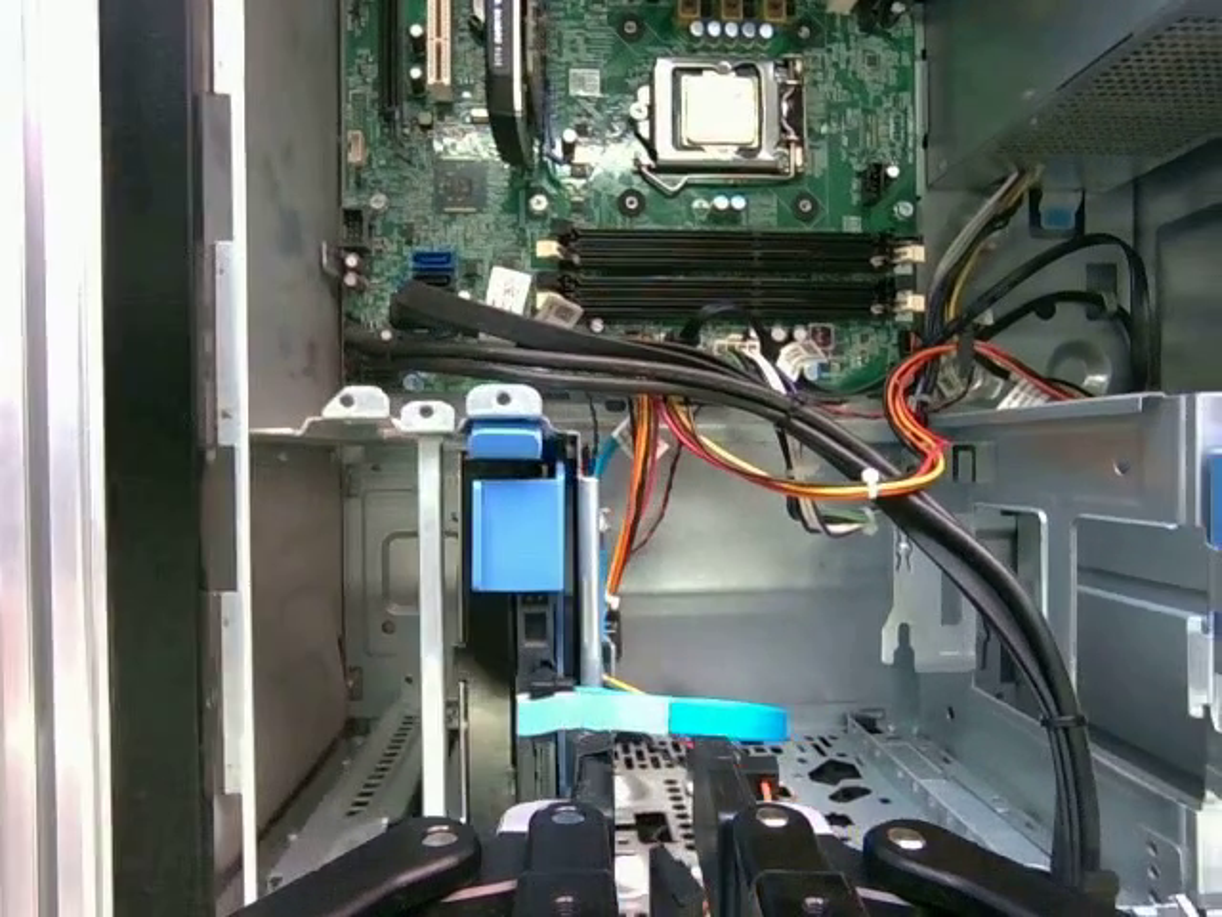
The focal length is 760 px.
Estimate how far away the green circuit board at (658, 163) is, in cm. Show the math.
Real size: about 24.4 cm
Endpoints: (344, 163), (915, 163)
Size in pixels = 915 - 344 = 571 px
Distance from the camera = focal length * real size / size in pixels = 760 * 24.4 / 571 = 32.5 cm
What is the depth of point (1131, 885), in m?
0.207
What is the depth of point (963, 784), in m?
0.281
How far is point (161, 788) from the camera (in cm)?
15.7
